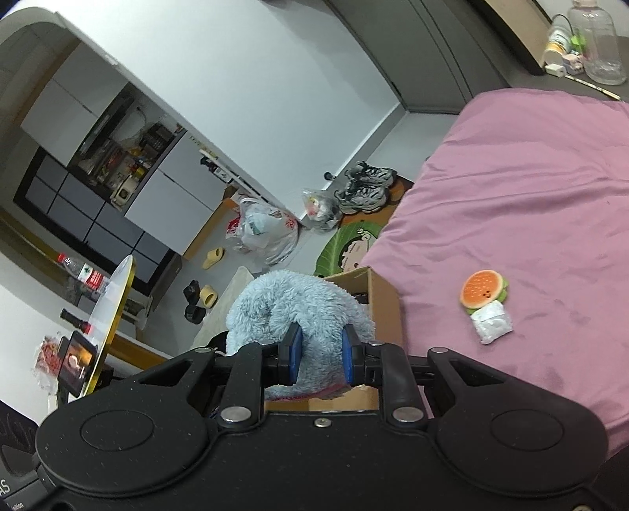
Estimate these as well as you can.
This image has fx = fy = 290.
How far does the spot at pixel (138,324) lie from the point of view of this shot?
225.5 cm
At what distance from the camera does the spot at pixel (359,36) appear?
109.2 cm
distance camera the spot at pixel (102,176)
187.7 cm
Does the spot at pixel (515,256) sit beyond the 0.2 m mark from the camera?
yes
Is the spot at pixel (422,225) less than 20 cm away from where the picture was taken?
no
